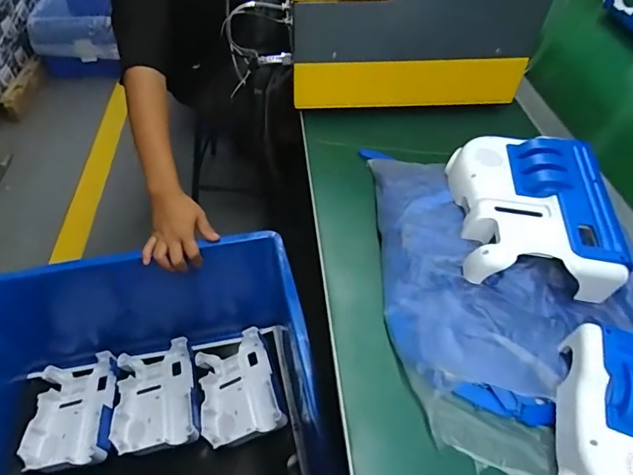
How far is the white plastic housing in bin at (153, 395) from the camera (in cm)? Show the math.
Edge pixels: (175, 338), (175, 446)
Real size ≈ 20.4 cm
Size in pixels = 446 - 338 = 108 px
Focal length ≈ 450 px
Distance = focal length · real size / size in pixels = 450 · 20.4 / 108 = 85.0 cm
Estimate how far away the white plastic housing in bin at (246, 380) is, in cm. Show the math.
Edge pixels: (245, 329), (275, 430)
Real size ≈ 19.9 cm
Size in pixels = √((275 - 245)² + (430 - 329)²) = 105 px
Distance = focal length · real size / size in pixels = 450 · 19.9 / 105 = 85.3 cm
